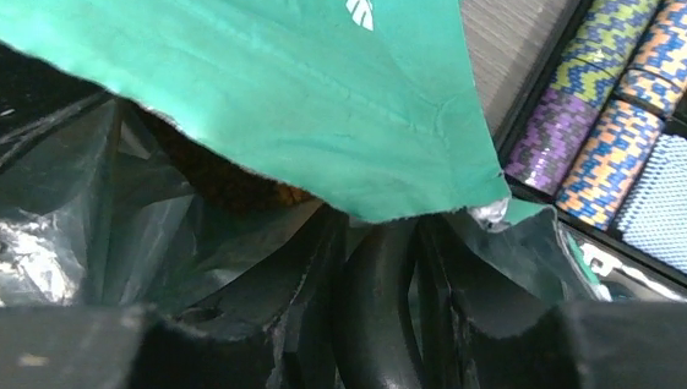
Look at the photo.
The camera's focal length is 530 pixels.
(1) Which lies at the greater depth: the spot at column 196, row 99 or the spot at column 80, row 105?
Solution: spot at column 80, row 105
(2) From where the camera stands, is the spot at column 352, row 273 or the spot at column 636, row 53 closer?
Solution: spot at column 352, row 273
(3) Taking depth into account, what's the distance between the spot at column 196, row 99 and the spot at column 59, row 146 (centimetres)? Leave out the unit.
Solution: 7.6
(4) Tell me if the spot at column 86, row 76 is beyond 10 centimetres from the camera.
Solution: no
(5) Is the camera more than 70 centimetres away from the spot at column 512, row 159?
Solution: no
